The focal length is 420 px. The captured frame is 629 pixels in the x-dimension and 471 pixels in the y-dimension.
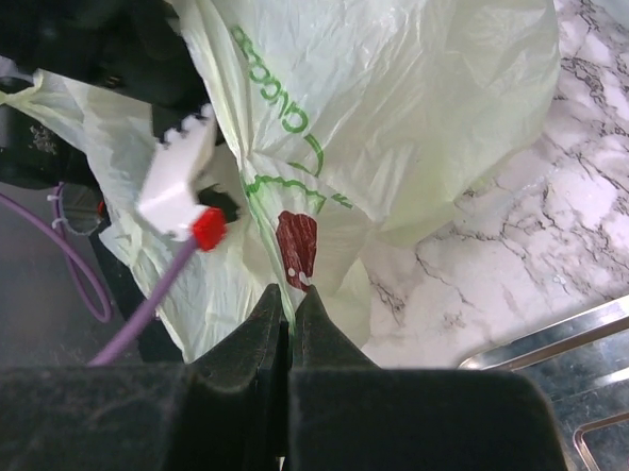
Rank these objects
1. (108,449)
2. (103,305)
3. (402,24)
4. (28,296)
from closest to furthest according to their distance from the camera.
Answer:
(108,449) < (402,24) < (103,305) < (28,296)

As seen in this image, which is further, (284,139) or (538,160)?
(538,160)

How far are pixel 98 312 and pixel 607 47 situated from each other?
525 mm

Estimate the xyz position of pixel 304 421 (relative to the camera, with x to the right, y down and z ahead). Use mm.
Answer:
(-1, 14, 32)

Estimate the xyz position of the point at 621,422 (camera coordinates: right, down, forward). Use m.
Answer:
(0.187, 0.114, 0.253)

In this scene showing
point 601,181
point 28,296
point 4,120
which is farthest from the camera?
point 28,296

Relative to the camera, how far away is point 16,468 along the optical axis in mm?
29

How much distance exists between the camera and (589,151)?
0.877 ft

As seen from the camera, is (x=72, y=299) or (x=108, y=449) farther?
(x=72, y=299)

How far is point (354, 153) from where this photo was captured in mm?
158

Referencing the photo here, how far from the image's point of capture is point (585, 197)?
0.877 feet

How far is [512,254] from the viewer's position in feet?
0.937

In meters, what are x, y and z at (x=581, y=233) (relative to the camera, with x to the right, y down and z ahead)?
(0.172, -0.001, 0.268)

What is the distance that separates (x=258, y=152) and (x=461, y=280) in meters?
0.214

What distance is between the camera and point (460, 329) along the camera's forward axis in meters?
0.299

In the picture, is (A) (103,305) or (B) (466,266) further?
(A) (103,305)

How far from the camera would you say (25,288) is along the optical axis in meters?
0.542

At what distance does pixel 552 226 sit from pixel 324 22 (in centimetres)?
21.0

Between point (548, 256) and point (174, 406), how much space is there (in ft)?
0.966

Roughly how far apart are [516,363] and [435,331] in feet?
0.185

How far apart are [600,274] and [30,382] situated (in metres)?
0.307

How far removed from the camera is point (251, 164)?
0.429ft

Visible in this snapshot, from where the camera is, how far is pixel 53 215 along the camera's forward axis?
1.684ft
